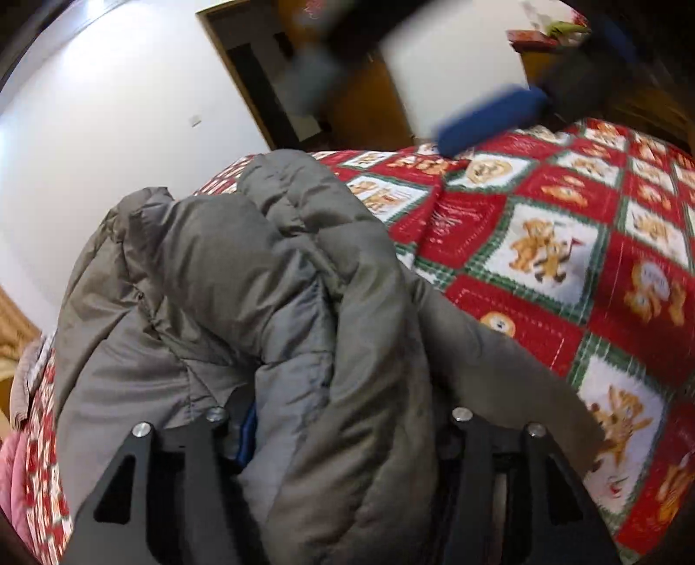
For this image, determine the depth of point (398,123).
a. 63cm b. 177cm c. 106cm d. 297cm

b.

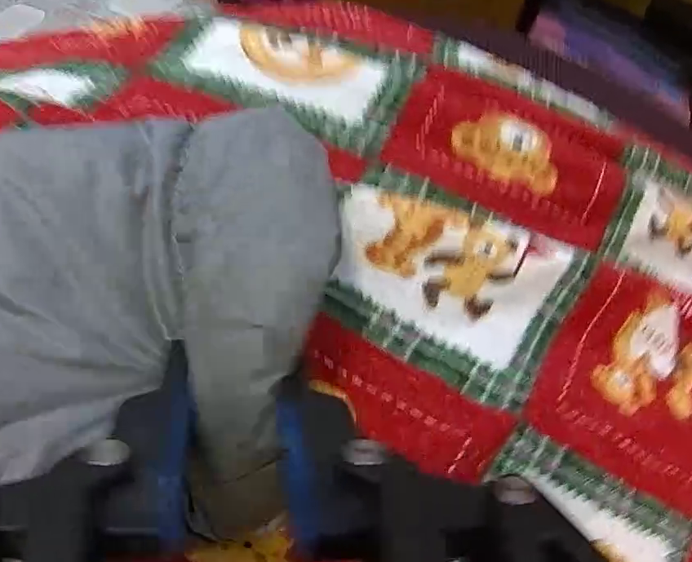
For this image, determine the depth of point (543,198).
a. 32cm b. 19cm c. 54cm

b.

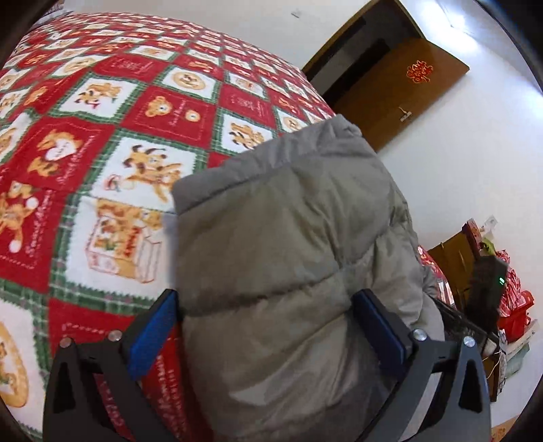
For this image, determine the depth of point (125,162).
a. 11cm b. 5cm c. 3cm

a.

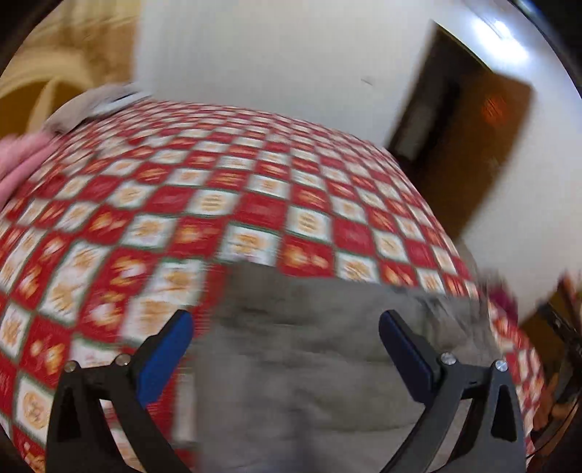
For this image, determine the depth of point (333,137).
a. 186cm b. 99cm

b.

